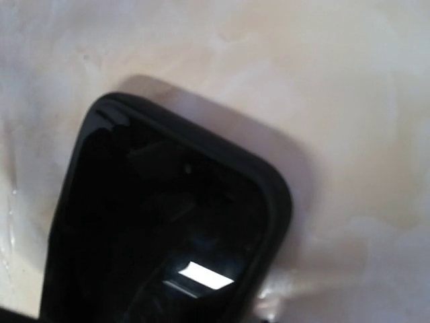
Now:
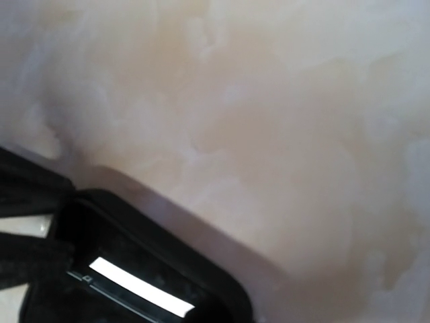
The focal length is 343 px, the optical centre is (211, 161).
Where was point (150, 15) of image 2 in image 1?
out of view
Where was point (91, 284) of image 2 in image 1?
moved
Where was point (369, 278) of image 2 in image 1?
[419, 152]
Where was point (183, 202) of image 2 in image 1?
[213, 95]
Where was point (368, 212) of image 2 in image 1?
[410, 77]
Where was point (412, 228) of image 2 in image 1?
out of view
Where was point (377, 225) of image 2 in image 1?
[422, 91]
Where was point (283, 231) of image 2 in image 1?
[320, 108]
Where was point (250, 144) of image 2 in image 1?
[278, 24]
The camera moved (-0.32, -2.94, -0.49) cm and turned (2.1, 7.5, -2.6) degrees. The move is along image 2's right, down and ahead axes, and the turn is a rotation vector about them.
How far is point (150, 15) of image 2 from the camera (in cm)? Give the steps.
In image 1: out of view, so can't triangulate
Estimated depth ~ 11.1 cm
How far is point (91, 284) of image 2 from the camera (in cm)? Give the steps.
In image 1: it moved, so can't triangulate
Estimated depth ~ 10.7 cm
